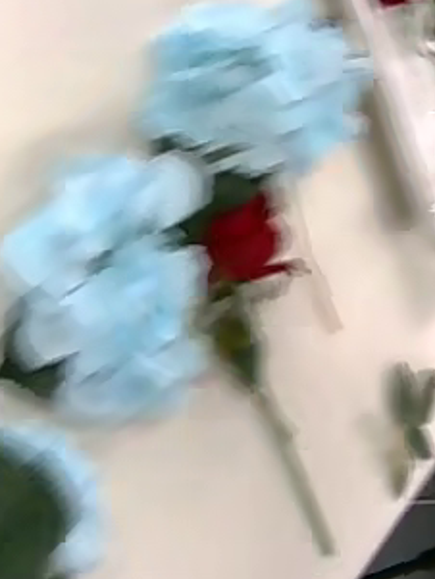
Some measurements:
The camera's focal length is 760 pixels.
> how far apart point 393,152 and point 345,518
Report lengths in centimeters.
It comes to 38.2 cm.
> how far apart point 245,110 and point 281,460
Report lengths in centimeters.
It comes to 27.3 cm.
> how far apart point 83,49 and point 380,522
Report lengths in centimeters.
It comes to 48.2 cm.
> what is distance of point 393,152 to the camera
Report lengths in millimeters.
Around 812 mm.
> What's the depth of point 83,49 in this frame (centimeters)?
Depth: 50.7 cm.
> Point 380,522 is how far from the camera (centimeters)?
Roughly 69.5 cm.
